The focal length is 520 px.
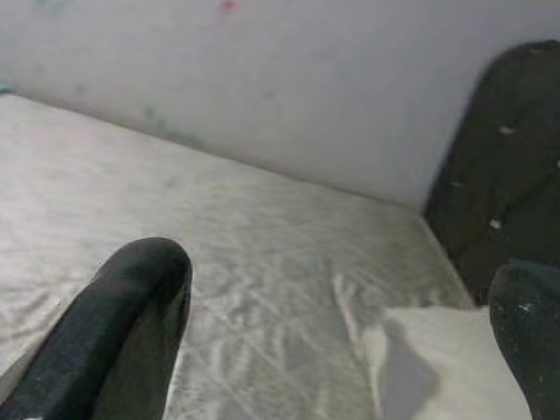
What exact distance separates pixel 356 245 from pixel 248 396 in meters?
0.618

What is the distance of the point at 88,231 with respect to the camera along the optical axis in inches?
37.48

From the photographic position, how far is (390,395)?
66.1 centimetres

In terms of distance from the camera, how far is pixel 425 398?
1.945 ft

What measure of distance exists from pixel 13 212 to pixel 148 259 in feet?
3.145

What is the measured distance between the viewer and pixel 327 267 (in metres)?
1.092

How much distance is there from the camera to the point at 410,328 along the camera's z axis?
739 millimetres

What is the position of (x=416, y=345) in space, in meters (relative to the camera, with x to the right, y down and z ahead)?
(0.189, 0.186, 0.694)

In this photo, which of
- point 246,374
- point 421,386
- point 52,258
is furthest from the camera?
point 52,258

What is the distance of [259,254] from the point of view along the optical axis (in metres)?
1.059

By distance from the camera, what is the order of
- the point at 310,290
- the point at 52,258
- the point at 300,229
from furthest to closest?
the point at 300,229 > the point at 310,290 > the point at 52,258

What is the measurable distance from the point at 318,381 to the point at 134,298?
28.58 inches

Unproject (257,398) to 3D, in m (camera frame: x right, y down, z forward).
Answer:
(-0.030, 0.254, 0.688)

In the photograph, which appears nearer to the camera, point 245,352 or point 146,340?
point 146,340

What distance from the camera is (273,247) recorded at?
110.7cm

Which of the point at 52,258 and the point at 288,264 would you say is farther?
the point at 288,264

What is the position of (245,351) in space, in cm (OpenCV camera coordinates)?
(-5.0, 21.2, 76.9)

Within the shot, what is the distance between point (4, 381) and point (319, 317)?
0.875 meters

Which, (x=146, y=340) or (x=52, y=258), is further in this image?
(x=52, y=258)

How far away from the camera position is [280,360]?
2.538ft

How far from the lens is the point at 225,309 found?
85.3cm

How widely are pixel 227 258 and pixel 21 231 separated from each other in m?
0.356

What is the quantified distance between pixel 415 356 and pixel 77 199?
71.7 cm
